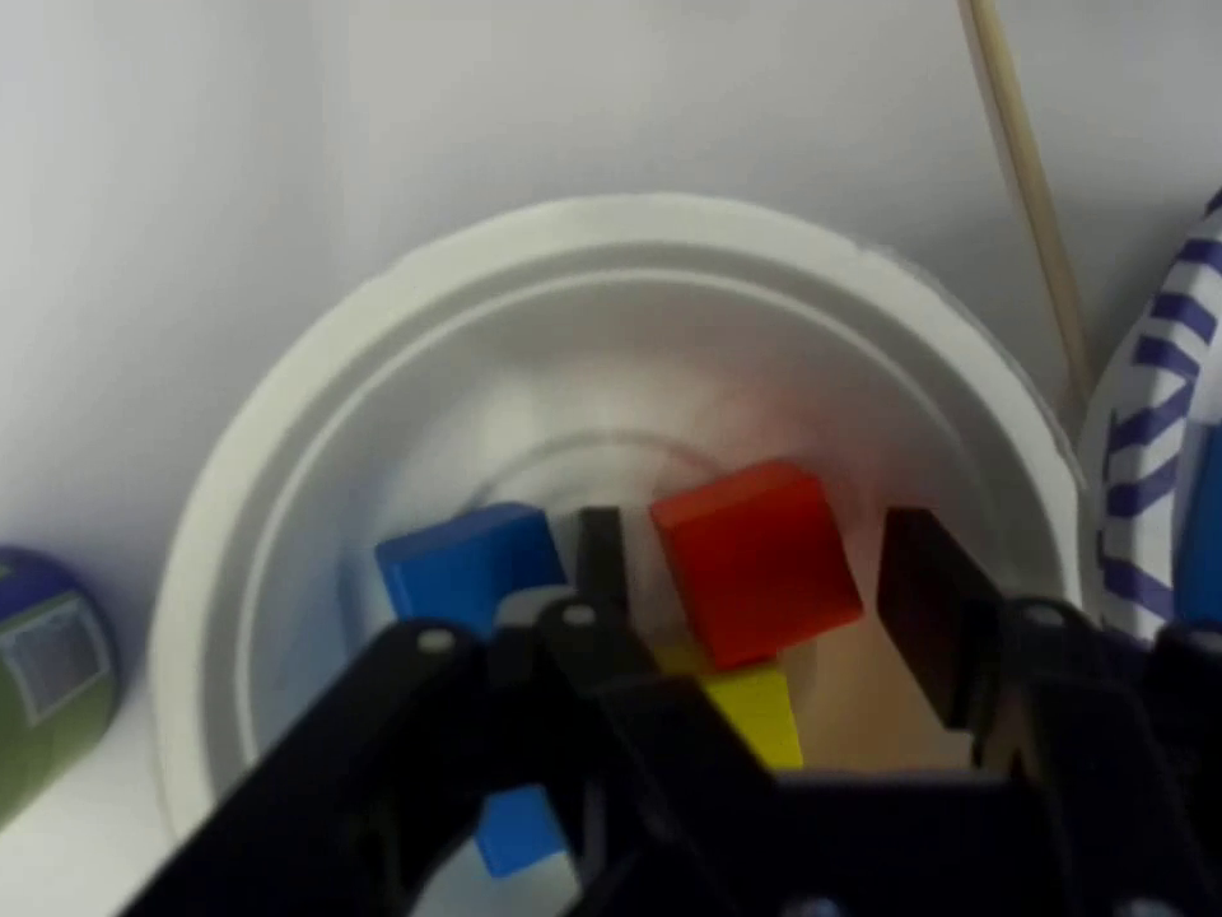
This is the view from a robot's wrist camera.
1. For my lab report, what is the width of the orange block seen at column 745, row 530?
0.033 m
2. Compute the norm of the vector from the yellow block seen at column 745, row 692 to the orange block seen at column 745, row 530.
0.031 m
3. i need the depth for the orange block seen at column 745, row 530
0.179 m
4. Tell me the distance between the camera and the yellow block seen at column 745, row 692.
0.180 m
